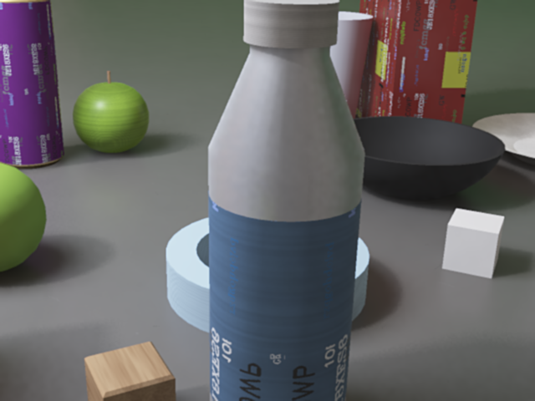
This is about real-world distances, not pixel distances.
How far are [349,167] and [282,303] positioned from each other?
0.164 feet

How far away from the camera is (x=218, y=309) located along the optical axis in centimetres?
24.1

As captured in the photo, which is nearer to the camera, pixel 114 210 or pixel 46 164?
pixel 114 210

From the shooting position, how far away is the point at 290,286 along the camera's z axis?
0.735 ft

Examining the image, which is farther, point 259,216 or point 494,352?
point 494,352

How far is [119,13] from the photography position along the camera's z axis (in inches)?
62.78

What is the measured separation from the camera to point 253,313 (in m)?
0.230

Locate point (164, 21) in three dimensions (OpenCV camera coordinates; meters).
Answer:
(-0.222, -0.386, 1.481)

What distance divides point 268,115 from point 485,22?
152.8cm

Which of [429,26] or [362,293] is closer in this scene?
[362,293]

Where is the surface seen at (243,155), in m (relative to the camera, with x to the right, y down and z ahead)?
(-0.007, -0.014, 0.214)

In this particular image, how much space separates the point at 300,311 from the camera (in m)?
0.228

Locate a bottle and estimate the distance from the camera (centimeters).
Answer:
(284, 214), 21.5 centimeters

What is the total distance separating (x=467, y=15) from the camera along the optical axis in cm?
57.9

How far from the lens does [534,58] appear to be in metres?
1.137

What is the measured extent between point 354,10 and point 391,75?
1264 millimetres

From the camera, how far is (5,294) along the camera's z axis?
361mm

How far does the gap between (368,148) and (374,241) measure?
152 millimetres
